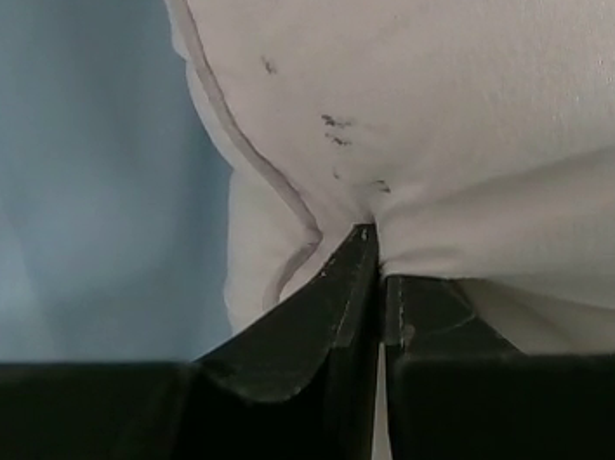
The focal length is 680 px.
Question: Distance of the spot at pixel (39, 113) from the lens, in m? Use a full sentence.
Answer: In this image, the depth of the spot at pixel (39, 113) is roughly 0.194 m.

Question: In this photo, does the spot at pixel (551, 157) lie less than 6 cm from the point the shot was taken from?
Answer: no

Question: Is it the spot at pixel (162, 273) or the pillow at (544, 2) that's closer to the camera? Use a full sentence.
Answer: From the camera's viewpoint, the closer of the spot at pixel (162, 273) and the pillow at (544, 2) is the pillow at (544, 2).

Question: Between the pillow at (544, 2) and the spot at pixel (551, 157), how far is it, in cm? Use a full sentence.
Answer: The direct distance between the spot at pixel (551, 157) and the pillow at (544, 2) works out to 2.4 cm.

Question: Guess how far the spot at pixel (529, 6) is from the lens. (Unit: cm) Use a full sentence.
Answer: The spot at pixel (529, 6) is at a depth of 9.6 cm.

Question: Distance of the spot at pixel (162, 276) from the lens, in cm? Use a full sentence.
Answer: Seen from the camera, the spot at pixel (162, 276) lies at a depth of 19.9 cm.

